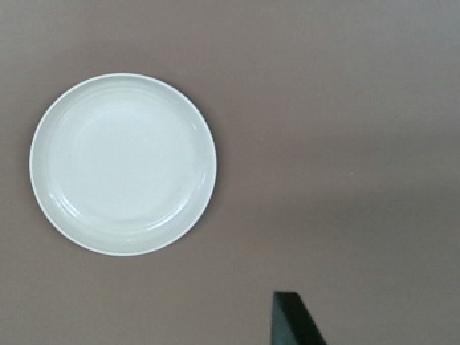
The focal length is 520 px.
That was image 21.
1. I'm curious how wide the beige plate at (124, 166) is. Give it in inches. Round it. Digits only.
8
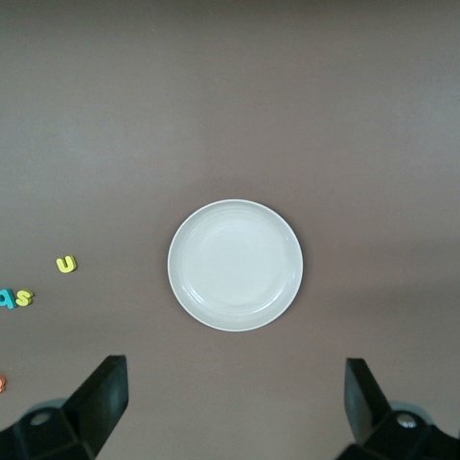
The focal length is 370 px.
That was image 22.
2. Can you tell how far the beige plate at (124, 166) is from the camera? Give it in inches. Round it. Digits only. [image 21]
22
